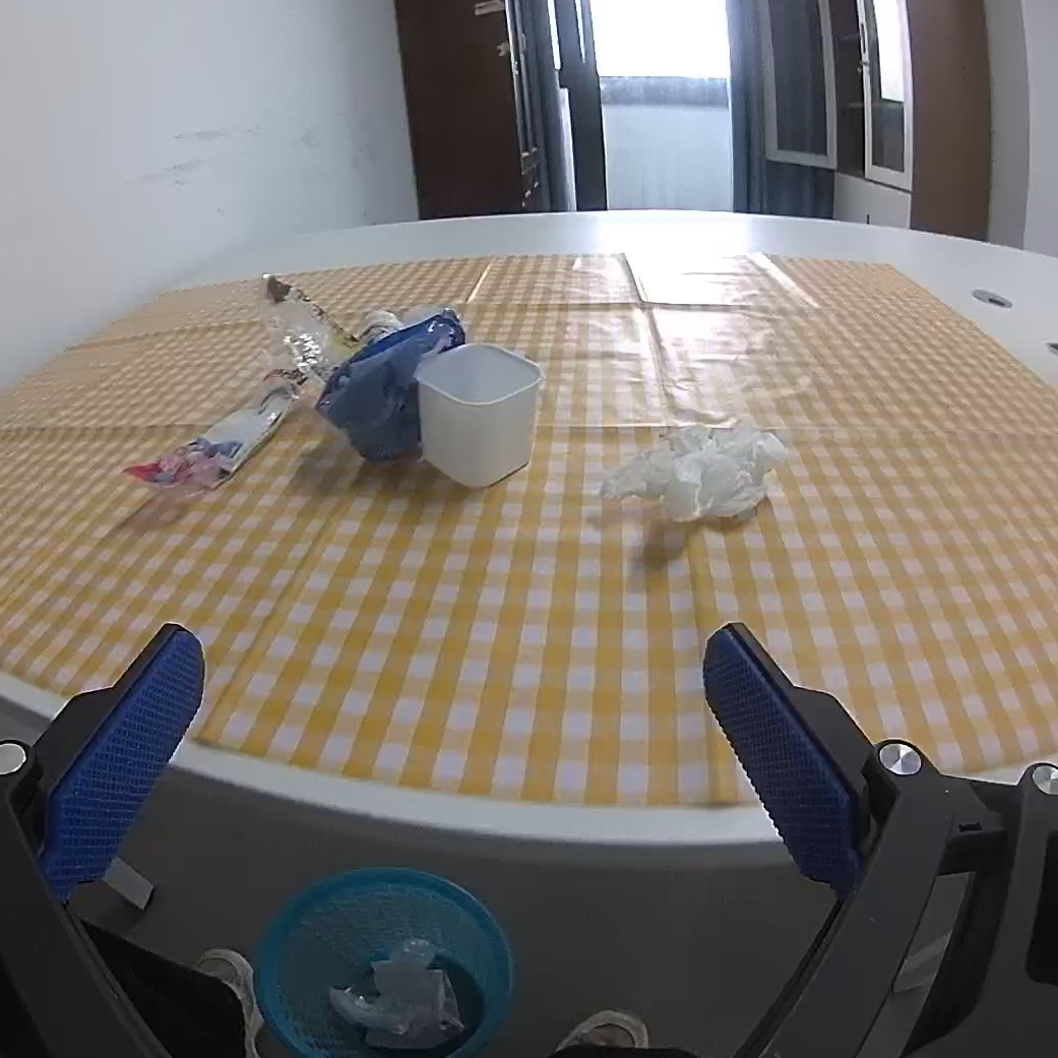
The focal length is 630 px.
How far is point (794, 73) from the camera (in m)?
2.415
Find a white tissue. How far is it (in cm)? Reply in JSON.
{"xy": [708, 470], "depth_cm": 29.6}
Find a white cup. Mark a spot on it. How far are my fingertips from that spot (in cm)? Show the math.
Where the fingertips would meet: at (456, 634), depth: about 12.9 cm
White cup: at (499, 428), depth: about 34.5 cm
Forward = object depth - fingertip depth = 34.5 - 12.9 = 21.6 cm
Right of the fingertips: about 2.6 cm
Down from the fingertips: about -5.5 cm
Total distance = sqrt(forward^2 + right^2 + down^2) = sqrt(21.6^2 + 2.6^2 + (-5.5)^2) = 22.4 cm
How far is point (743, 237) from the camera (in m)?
0.907
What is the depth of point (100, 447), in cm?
47.6
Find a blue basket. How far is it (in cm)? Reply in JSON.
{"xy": [318, 946], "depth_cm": 59.1}
